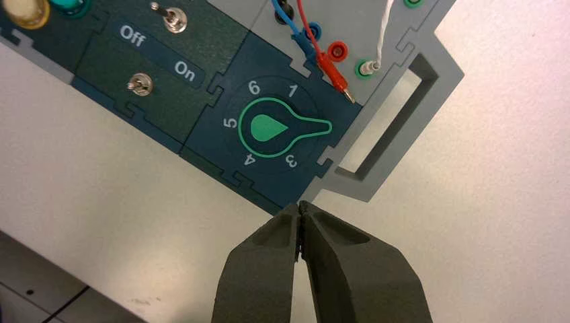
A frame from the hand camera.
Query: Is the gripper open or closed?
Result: It looks closed.
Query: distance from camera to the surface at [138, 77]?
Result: 21.4cm.
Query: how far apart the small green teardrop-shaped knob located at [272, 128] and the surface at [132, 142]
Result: 20.0cm.
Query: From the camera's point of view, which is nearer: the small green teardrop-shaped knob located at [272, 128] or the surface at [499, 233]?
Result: The small green teardrop-shaped knob located at [272, 128].
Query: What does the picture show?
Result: A dark gripper points toward a modular board with a numbered dial, toggle switches marked Off and On, and red, blue and white leads, next to a gray handle.
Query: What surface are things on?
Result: They are on a plain, light-colored surface.
